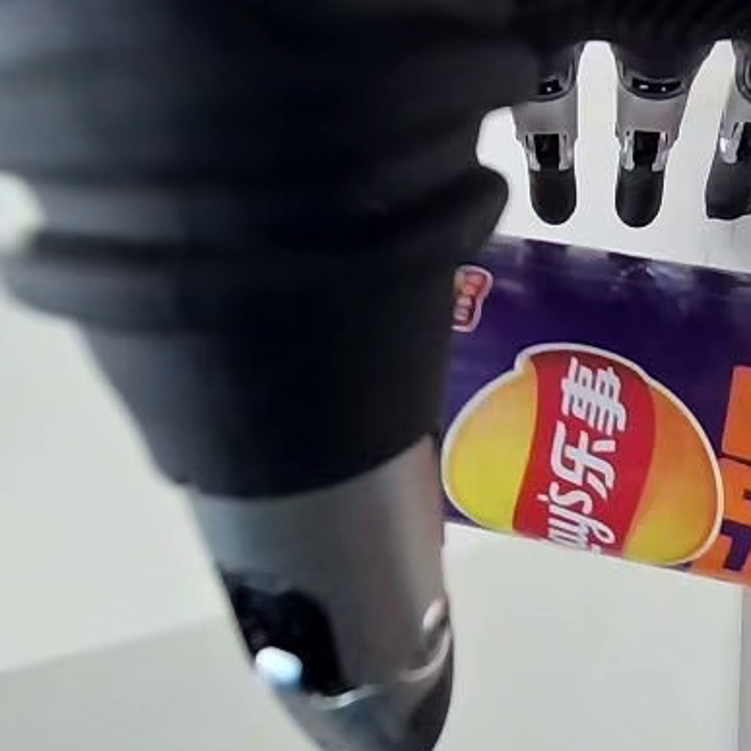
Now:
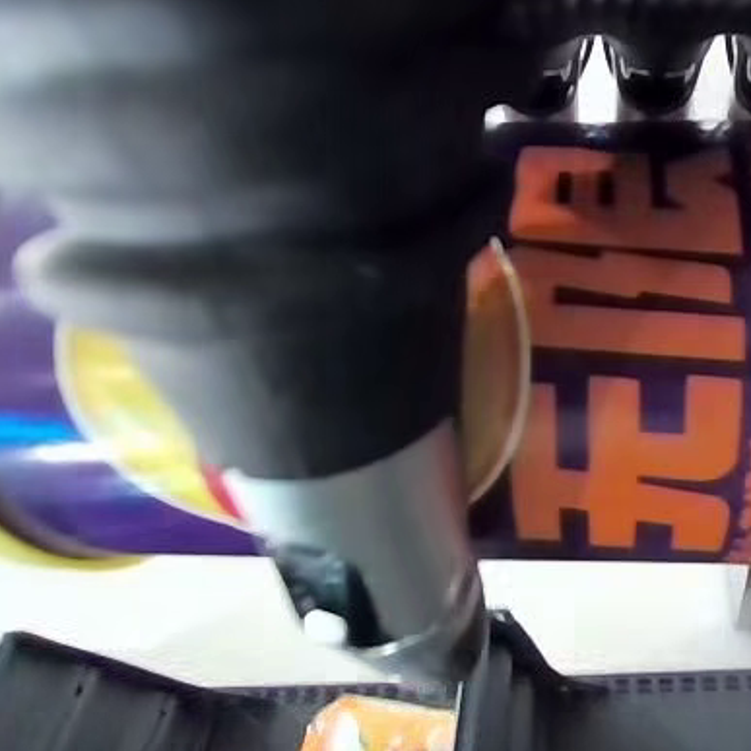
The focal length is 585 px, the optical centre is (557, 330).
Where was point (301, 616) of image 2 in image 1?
on the gripper
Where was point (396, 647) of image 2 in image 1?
on the gripper
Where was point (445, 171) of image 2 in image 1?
on the gripper
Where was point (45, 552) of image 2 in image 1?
out of view
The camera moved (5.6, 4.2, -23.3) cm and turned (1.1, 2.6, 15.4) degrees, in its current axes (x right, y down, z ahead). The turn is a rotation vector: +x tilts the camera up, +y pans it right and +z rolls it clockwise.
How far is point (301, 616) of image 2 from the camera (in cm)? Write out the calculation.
In image 1: it moves with the camera, so can't triangulate
Depth by eye ≈ 7.4 cm
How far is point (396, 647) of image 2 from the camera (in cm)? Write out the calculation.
In image 1: it moves with the camera, so can't triangulate
Depth by eye ≈ 7.6 cm
